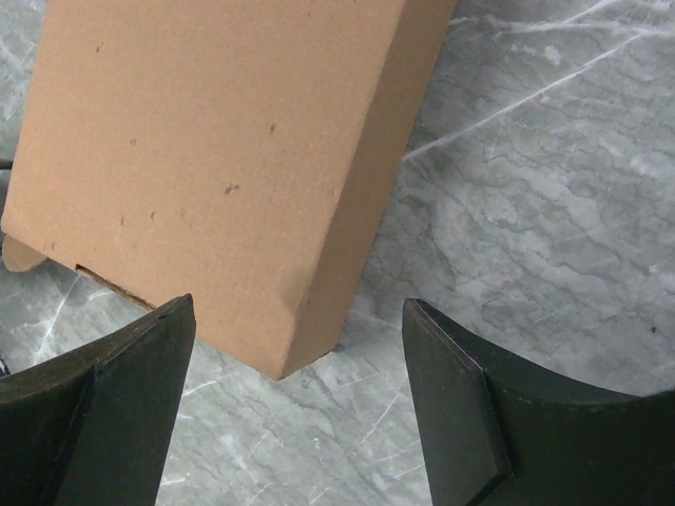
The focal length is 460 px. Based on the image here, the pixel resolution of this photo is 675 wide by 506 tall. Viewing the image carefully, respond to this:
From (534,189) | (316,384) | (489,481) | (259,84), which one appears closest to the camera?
(489,481)

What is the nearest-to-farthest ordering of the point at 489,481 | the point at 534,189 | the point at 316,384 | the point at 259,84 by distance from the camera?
the point at 489,481 → the point at 259,84 → the point at 534,189 → the point at 316,384

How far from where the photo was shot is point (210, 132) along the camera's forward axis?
18.6 cm

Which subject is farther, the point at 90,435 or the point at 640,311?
the point at 640,311

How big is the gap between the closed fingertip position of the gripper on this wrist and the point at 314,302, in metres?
0.036

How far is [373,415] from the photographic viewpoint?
0.233 metres

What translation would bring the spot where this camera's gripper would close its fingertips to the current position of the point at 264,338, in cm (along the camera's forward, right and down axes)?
(3.3, -1.7, 1.6)

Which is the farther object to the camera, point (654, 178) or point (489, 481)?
point (654, 178)

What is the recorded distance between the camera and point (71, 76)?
213mm

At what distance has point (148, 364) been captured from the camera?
0.345 feet

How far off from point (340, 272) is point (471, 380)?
11.8 cm

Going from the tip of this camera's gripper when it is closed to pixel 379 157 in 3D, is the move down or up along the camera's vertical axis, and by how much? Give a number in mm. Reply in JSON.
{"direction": "up", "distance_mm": 57}

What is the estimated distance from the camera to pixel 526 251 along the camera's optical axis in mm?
205

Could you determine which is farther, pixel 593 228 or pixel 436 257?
pixel 436 257

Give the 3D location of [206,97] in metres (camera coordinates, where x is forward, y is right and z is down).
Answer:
(0.187, -0.055, -0.064)

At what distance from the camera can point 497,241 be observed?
209 millimetres

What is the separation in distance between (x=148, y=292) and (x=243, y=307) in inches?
1.94

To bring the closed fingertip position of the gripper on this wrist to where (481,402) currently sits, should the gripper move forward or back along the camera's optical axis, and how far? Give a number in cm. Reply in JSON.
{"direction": "back", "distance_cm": 6.9}

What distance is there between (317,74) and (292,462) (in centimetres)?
19.9

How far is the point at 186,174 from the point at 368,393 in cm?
13.8

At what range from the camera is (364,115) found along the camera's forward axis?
164 millimetres

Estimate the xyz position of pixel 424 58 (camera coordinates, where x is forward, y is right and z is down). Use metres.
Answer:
(0.197, 0.037, -0.083)

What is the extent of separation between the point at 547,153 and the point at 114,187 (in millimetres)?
194

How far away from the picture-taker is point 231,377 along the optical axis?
0.262 meters

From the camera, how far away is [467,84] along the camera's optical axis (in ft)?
0.691

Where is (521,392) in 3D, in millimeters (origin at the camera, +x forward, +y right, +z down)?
(71, 28, 21)

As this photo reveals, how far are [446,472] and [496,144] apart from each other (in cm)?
15.1
